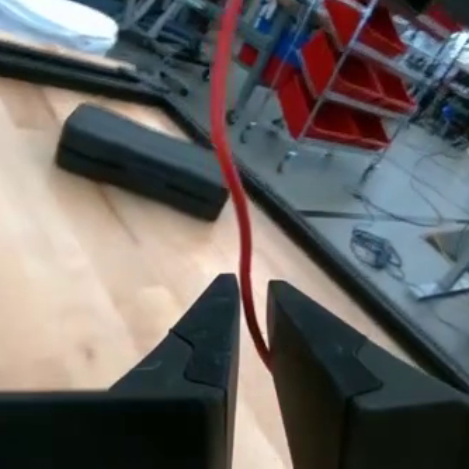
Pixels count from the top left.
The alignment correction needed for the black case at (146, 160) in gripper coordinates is 6.7 centimetres to the left and 3.6 centimetres down.
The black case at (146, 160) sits 30.0 centimetres from the gripper's fingertips.
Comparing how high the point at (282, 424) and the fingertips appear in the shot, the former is lower.
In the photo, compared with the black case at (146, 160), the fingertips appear lower.
